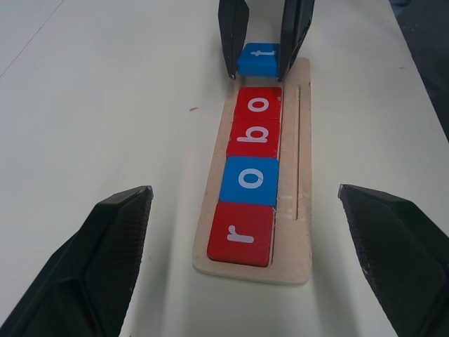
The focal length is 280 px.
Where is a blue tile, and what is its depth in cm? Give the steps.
Pixel: (250, 177)
Endpoints: (223, 176), (277, 183)
Size in pixels = sqrt((277 - 223)**2 + (183 - 176)**2) = 54 px
True size ~ 2.8 cm
Distance from the camera = focal length * true size / size in pixels = 280 * 2.8 / 54 = 14.5 cm
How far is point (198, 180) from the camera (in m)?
0.160
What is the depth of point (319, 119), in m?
0.172
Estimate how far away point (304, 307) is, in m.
0.115
